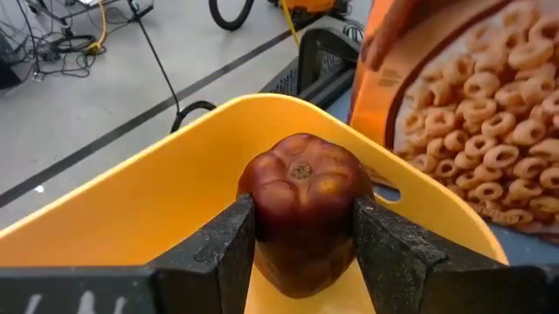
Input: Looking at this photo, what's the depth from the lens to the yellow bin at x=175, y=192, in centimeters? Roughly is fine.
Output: The yellow bin at x=175, y=192 lies at roughly 15 cm from the camera.
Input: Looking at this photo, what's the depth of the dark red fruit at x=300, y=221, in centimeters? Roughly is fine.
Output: The dark red fruit at x=300, y=221 lies at roughly 9 cm from the camera.
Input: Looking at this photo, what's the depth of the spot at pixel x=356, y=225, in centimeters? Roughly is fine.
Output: The spot at pixel x=356, y=225 lies at roughly 10 cm from the camera.
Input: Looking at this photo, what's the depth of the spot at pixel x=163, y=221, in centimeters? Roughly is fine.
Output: The spot at pixel x=163, y=221 lies at roughly 15 cm from the camera.
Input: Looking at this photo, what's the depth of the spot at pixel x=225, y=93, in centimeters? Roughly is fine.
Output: The spot at pixel x=225, y=93 lies at roughly 158 cm from the camera.
